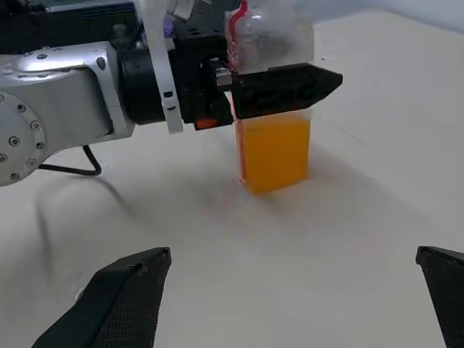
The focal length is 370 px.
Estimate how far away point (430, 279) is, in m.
0.097
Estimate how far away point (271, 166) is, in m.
0.306
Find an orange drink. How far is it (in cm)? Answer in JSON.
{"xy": [275, 149], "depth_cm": 29.5}
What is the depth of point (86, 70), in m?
0.227
